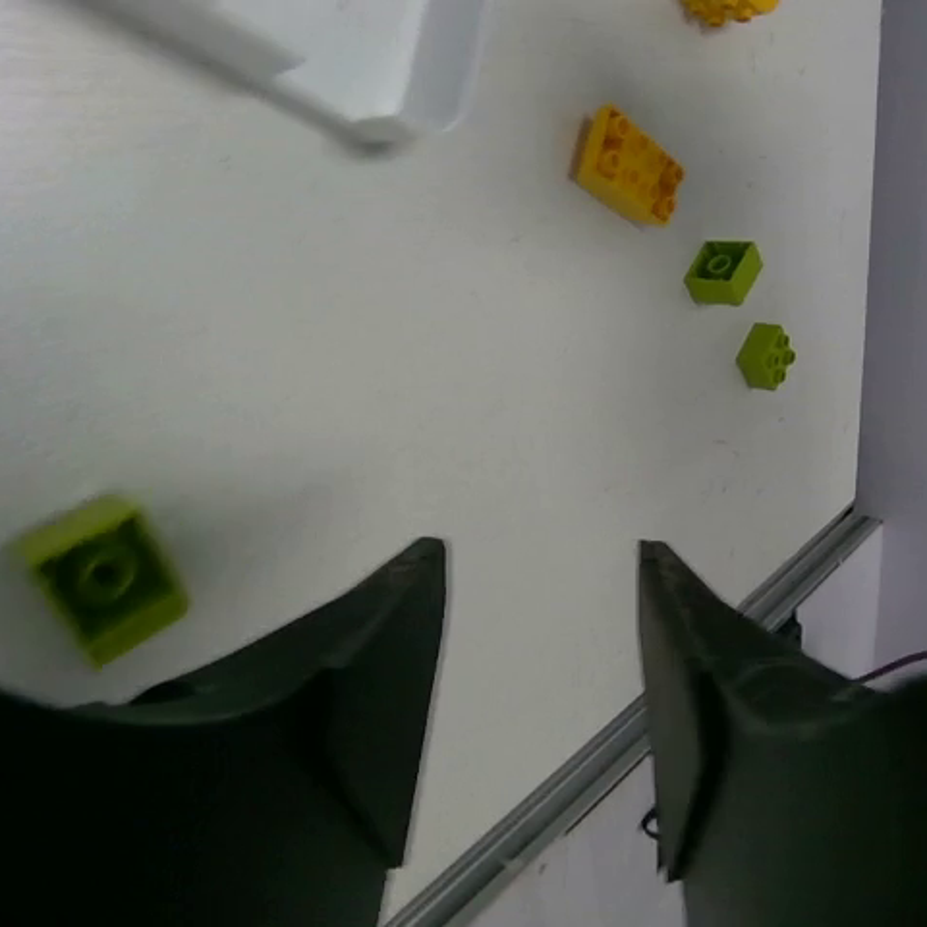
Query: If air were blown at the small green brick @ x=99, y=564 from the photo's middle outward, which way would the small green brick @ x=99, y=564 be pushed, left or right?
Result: left
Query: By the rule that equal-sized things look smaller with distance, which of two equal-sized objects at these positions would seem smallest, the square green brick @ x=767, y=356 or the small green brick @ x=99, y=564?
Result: the square green brick
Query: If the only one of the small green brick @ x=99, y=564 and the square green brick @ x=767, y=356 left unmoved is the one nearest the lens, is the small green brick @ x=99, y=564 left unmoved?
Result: yes
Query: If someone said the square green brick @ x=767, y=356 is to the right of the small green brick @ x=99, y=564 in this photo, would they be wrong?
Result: no
